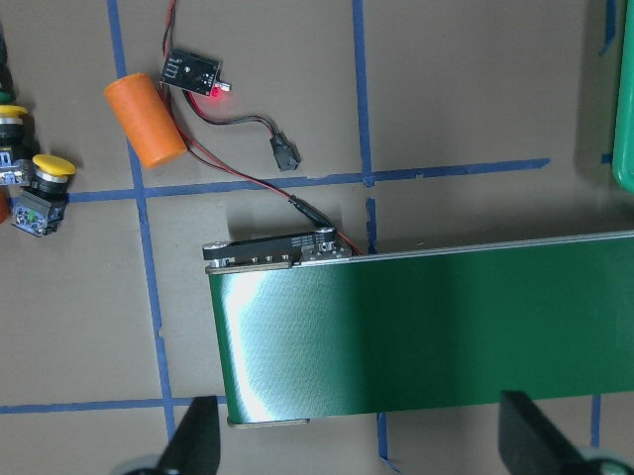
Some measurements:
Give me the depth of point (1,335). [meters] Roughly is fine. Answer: 0.52 meters
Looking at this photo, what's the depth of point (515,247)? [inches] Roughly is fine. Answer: 16 inches
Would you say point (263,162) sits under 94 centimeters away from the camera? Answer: yep
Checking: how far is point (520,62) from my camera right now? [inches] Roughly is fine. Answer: 18 inches
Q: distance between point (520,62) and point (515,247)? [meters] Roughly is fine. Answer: 0.19 meters
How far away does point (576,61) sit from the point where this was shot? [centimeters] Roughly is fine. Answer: 45 centimeters
